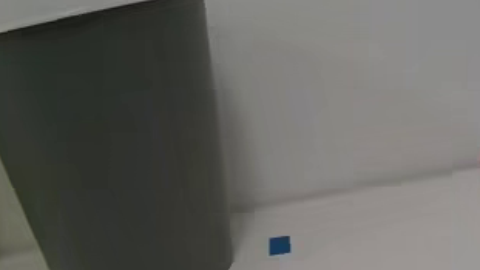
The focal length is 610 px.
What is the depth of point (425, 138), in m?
0.62
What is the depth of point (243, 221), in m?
0.62
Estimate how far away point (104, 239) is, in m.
0.45
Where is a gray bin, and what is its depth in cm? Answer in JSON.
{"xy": [114, 151], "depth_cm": 42.7}
